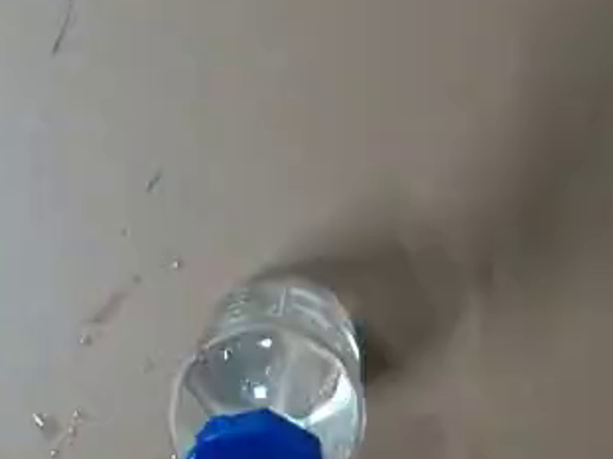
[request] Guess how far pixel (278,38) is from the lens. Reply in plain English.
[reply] Pixel (278,38) sits about 252 millimetres away.
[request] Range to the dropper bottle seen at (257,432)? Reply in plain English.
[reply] It's about 167 millimetres away.
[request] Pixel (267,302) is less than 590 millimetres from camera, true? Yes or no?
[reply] yes
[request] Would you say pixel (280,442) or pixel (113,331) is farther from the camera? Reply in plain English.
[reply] Pixel (113,331).
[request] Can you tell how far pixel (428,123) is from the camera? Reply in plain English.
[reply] Estimated at 257 millimetres.
